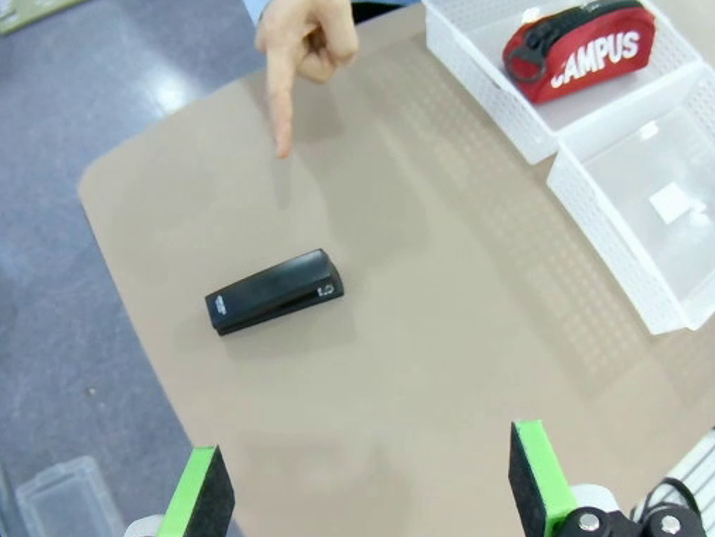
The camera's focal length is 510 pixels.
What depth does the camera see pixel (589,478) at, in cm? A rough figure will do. About 41 cm
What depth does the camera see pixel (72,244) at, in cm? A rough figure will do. About 147 cm
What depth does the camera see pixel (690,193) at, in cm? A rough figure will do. About 51 cm
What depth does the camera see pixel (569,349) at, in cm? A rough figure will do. About 45 cm
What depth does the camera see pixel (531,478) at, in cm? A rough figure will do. About 11 cm
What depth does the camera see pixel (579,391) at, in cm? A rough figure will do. About 44 cm
